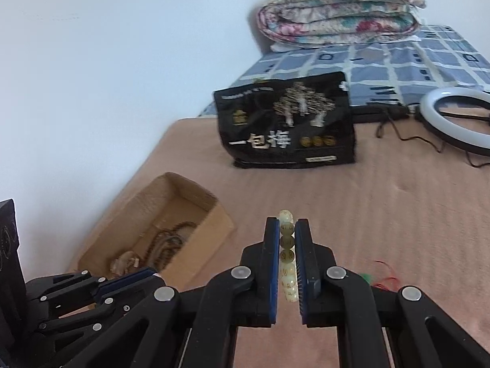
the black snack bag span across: 6.0 inches
